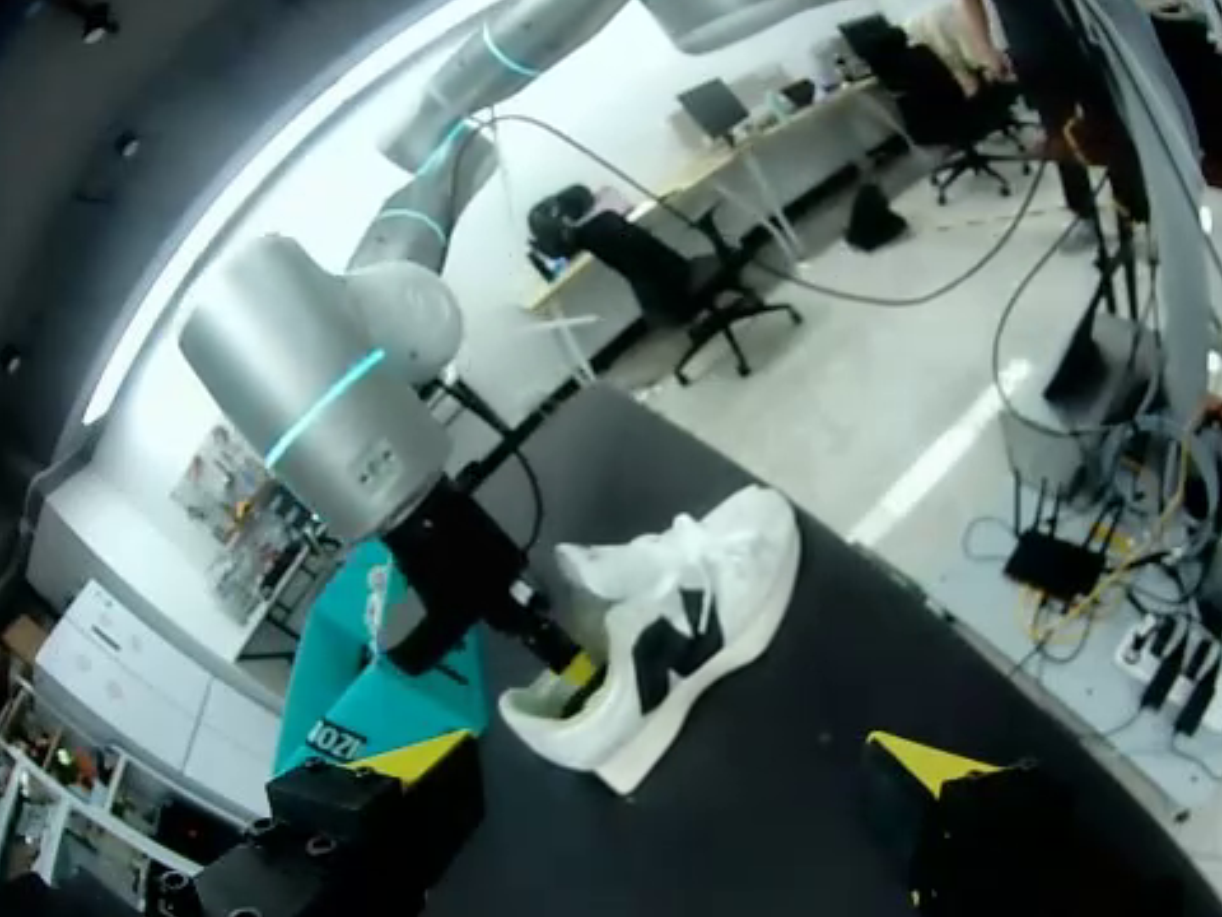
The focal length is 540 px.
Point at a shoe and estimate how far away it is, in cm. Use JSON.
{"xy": [703, 587], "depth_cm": 39.1}
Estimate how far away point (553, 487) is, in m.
0.84
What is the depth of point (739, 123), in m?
2.61
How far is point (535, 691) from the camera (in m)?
0.41
